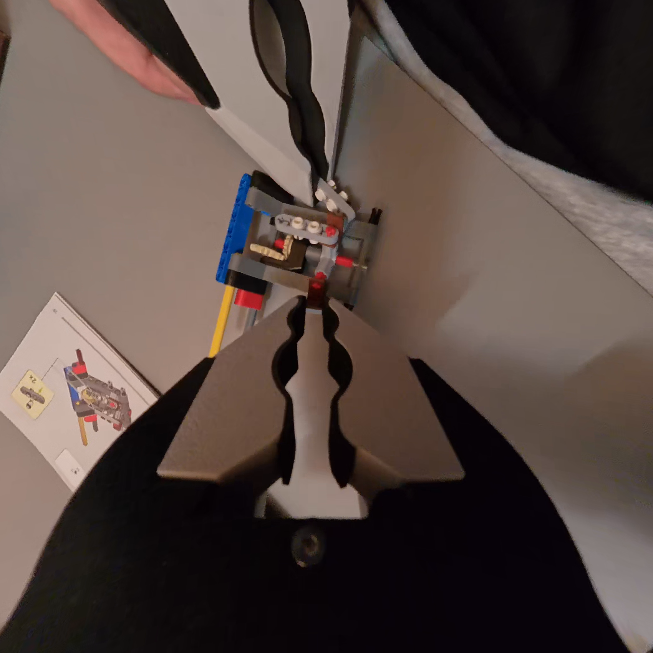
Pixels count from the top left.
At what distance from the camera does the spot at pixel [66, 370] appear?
0.200m
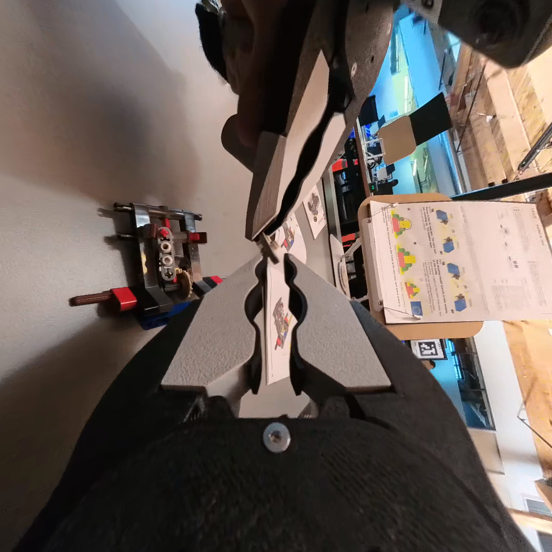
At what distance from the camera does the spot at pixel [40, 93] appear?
0.114m
